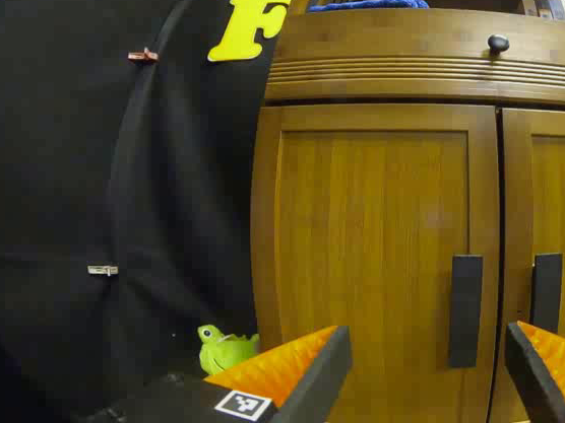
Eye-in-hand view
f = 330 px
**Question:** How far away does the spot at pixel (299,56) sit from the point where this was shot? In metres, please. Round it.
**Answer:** 0.37 metres, roughly.

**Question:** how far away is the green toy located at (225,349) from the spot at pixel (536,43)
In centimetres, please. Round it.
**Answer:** I get 71 centimetres.

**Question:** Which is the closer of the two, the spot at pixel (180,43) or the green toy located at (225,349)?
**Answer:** The nearer one is the green toy located at (225,349).

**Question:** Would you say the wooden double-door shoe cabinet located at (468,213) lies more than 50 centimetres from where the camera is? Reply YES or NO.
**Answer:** NO.

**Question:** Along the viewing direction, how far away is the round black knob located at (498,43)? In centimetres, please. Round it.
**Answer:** 26 centimetres or so.

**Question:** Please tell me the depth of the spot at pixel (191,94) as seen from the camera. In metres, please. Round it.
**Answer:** 0.92 metres.

